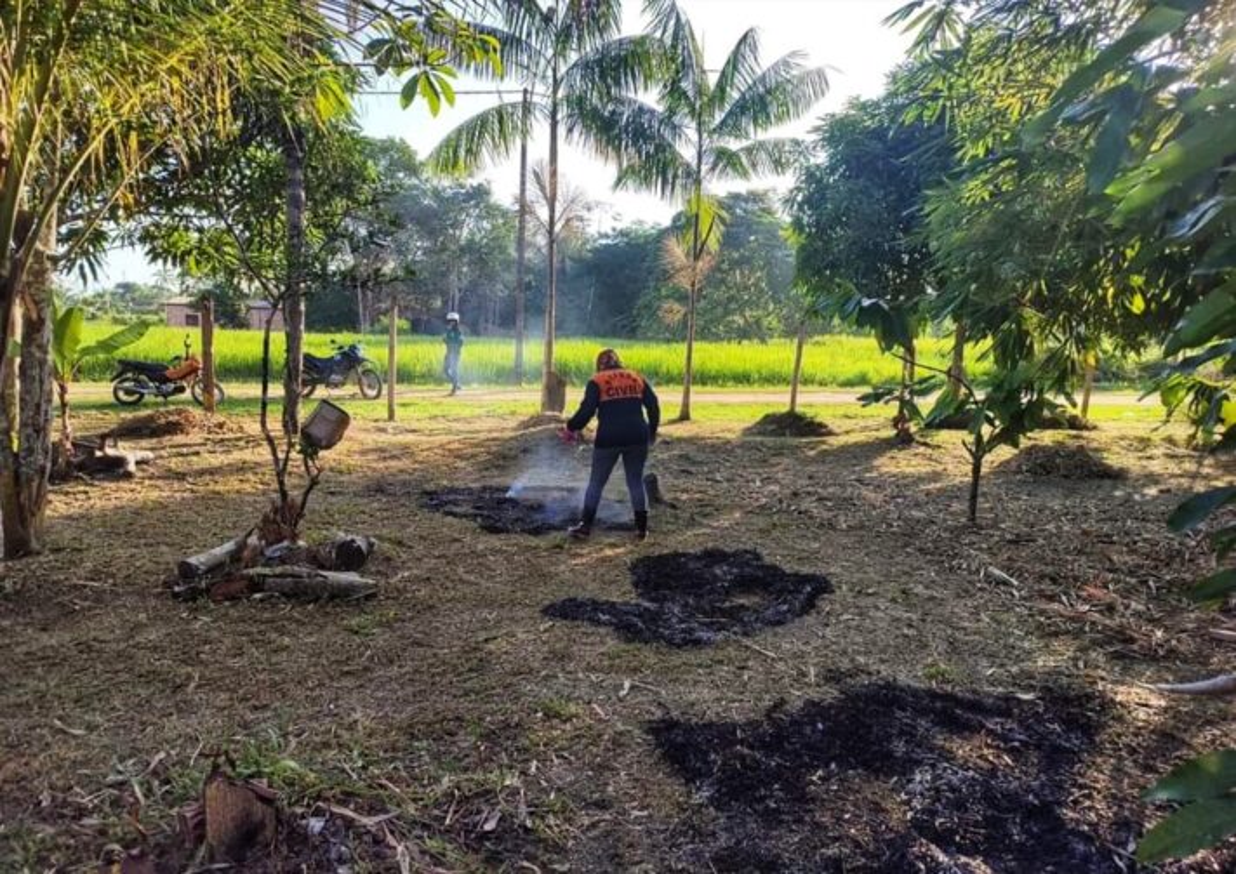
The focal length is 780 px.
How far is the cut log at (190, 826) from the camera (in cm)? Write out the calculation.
Opposite edges: (190, 803), (194, 845)
Real size ≈ 11.6 cm
Size in the image = √((194 - 190)² + (845 - 803)²) = 42 px
Distance = focal length · real size / size in the image = 780 · 11.6 / 42 = 215.4 cm
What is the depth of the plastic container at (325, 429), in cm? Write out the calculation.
Opposite edges: (341, 407), (309, 449)
Real size ≈ 32.3 cm
Size in the image = √((341 - 309)² + (449 - 407)²) = 53 px
Distance = focal length · real size / size in the image = 780 · 32.3 / 53 = 475.4 cm
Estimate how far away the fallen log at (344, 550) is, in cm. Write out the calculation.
Opposite edges: (314, 548), (374, 551)
Real size ≈ 35.4 cm
Size in the image = √((374 - 314)² + (551 - 548)²) = 60 px
Distance = focal length · real size / size in the image = 780 · 35.4 / 60 = 460.2 cm
